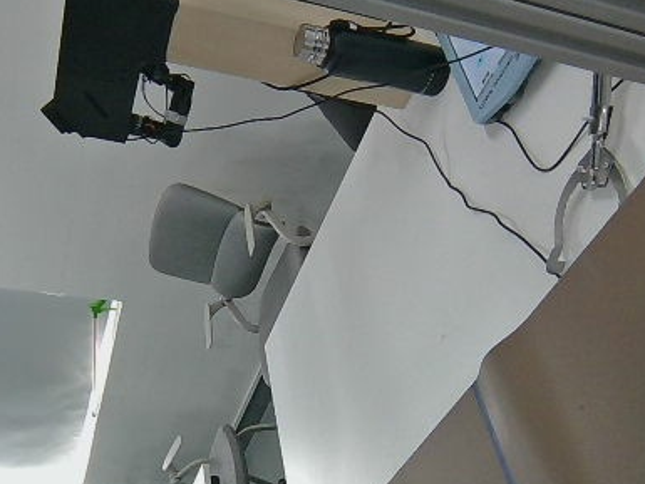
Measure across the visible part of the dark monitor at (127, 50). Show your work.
Physical span ≈ 14.6 cm
Edges: (61, 38), (165, 58)
Apparent span = sqrt((165 - 61)^2 + (58 - 38)^2) = 106 px
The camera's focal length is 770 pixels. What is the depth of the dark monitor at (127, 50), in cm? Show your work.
Distance = focal length * physical span / apparent span = 770 * 14.6 / 106 = 106.1 cm
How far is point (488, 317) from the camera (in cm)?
99.4
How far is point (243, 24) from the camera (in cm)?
111.4
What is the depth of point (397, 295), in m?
1.23
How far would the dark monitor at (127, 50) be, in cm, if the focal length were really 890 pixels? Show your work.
Distance = focal length * physical span / apparent span = 890 * 14.6 / 106 = 122.6 cm
